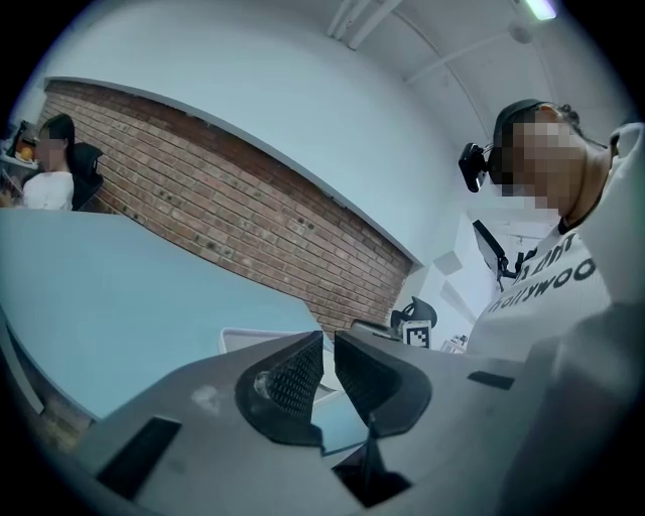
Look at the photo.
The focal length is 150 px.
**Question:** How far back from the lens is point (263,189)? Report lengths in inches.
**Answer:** around 30 inches

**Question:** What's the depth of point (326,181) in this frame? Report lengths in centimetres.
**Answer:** around 78 centimetres

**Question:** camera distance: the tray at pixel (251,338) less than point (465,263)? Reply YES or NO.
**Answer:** YES

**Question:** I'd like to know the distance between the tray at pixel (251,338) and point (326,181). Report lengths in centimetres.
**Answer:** around 78 centimetres

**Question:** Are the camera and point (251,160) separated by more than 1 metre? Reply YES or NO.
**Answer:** NO

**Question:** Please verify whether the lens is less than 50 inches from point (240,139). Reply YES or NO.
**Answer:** YES

